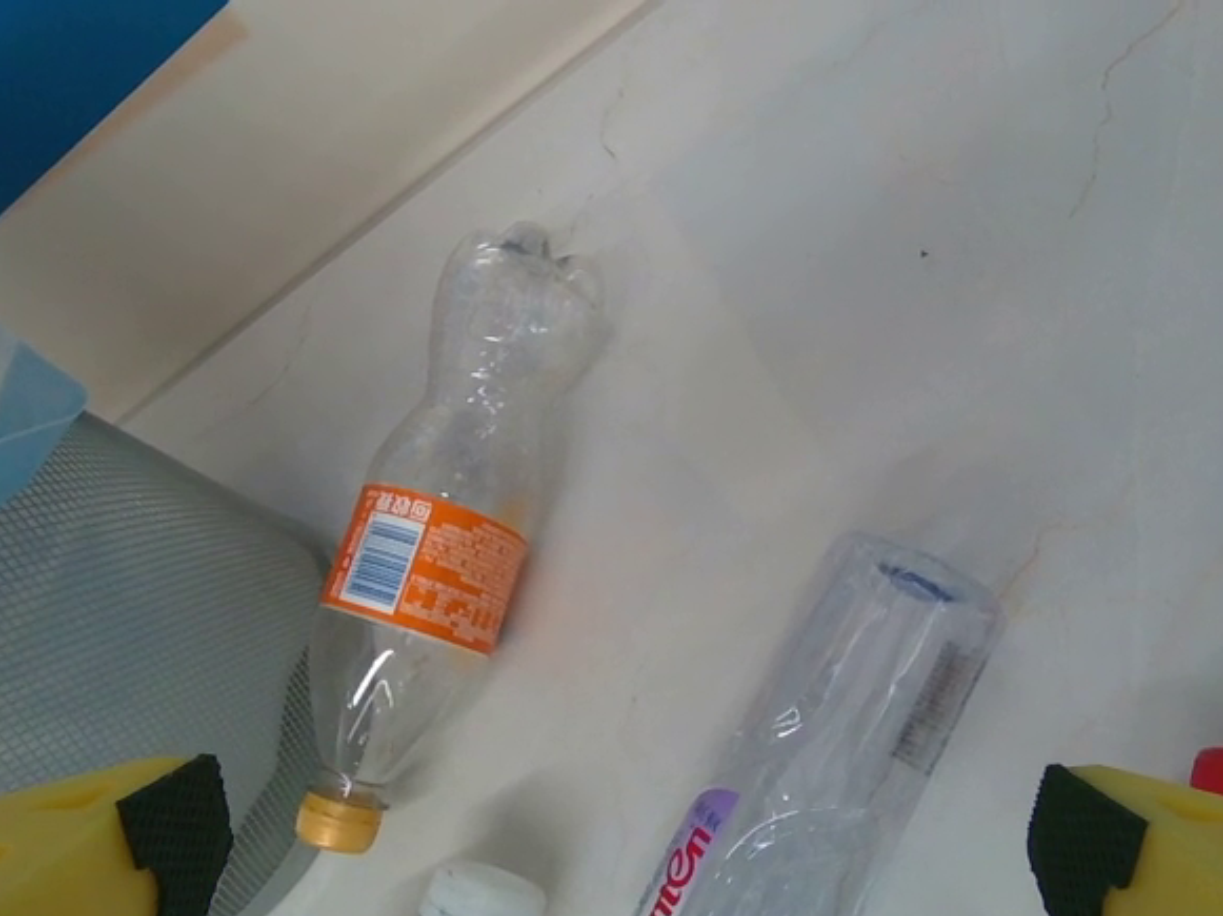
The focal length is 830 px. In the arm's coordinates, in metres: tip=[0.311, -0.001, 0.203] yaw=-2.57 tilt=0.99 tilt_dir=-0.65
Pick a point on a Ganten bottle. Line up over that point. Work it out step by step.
Ganten bottle: pixel (790, 822)
Spot straight below the gripper: (916, 856)
Offset right in the image: about -0.025 m
Offset up in the image: about 0.008 m
Image right, in the arm's axes = (cos(yaw), sin(yaw)) = (cos(-2.57), sin(-2.57)) = (-0.841, -0.541)
Image up, in the arm's axes = (-sin(yaw), cos(yaw)) = (0.541, -0.841)
Move = offset right * image right + offset up * image up = -0.025 * (-0.841, -0.541) + 0.008 * (0.541, -0.841) = (0.025, 0.007) m
Target = tip + move = (0.311, -0.001) + (0.025, 0.007) = (0.336, 0.006) m
Distance to move = sqrt(0.025^2 + 0.007^2) = 0.026 m
Lined up before the move (within 0.02 m)? 0.026 >= 0.02, so no
